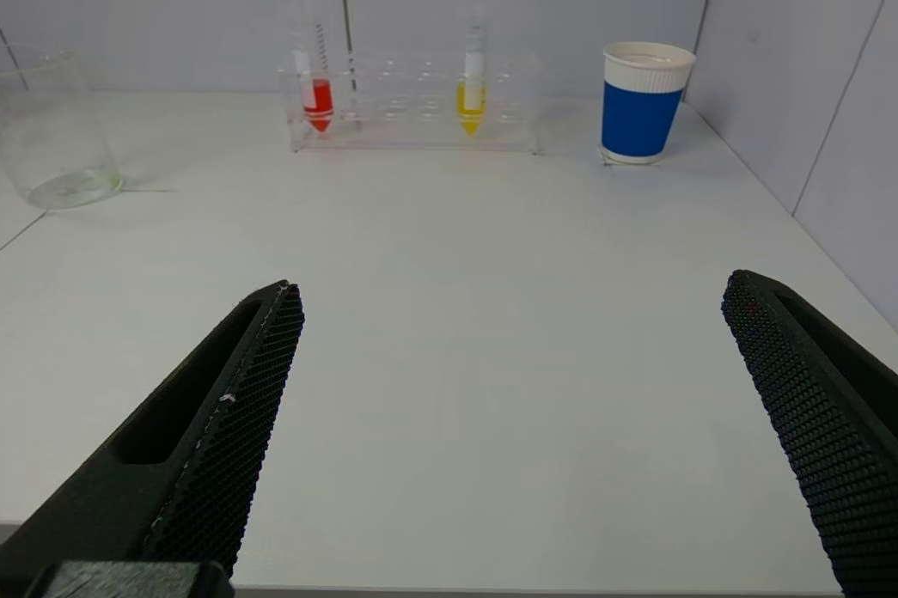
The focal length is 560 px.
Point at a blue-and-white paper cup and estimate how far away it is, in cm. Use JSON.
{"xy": [647, 67], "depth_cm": 45.5}
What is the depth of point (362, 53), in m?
0.649
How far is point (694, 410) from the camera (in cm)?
28.1
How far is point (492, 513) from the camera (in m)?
0.235
